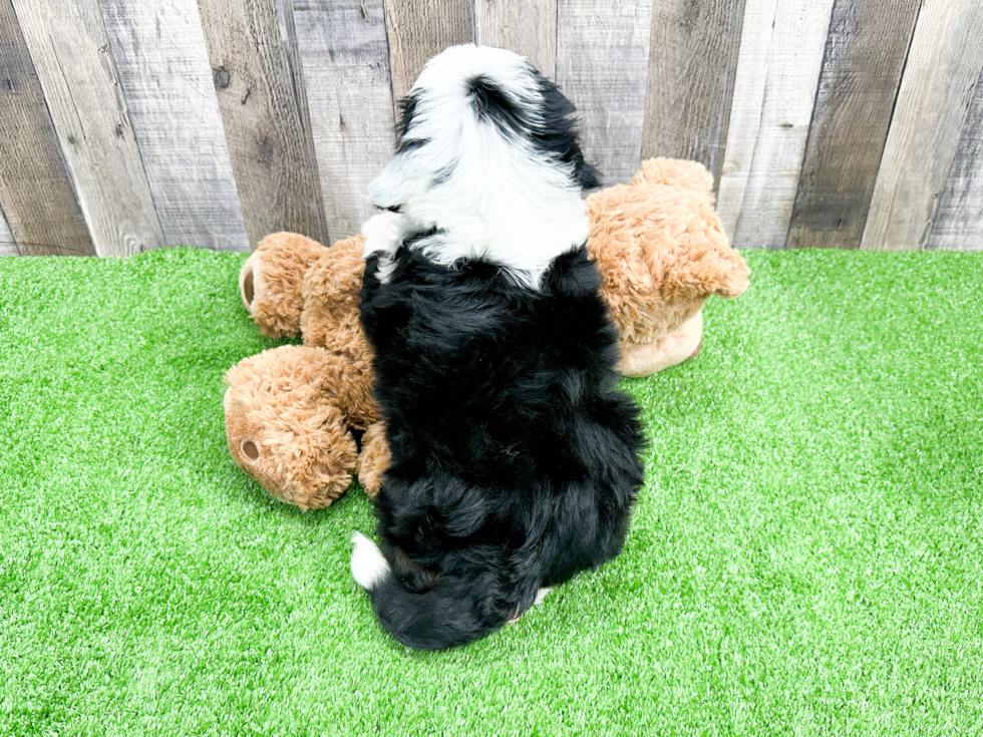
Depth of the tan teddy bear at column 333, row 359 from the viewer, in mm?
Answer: Looks like 600 millimeters.
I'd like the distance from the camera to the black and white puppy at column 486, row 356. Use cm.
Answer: 47.4 centimeters or so.
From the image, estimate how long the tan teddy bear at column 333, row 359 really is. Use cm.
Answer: It's about 37.0 centimeters long.
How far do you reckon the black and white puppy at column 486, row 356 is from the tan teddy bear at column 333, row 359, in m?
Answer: I'd say 0.168 meters.
